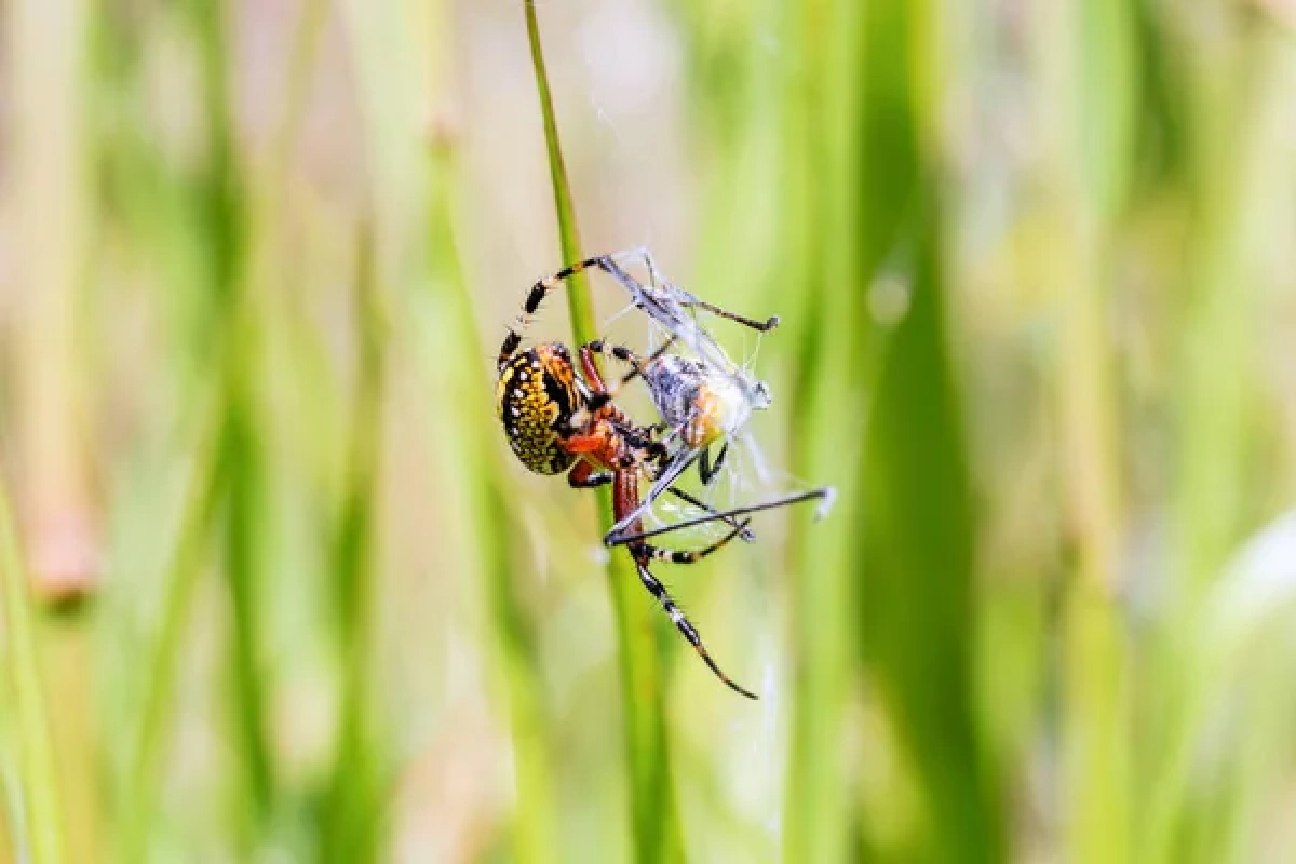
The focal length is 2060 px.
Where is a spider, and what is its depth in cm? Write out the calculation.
Location: (618, 443)
Edges: (545, 279), (752, 698)
Span in the image = sqrt((752 - 545)^2 + (698 - 279)^2) = 467 px
Real span ≈ 3.7 cm
Distance = focal length * real span / span in the image = 2060 * 3.7 / 467 = 16.3 cm
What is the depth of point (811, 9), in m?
0.14
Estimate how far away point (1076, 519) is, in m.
0.15
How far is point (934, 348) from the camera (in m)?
0.17
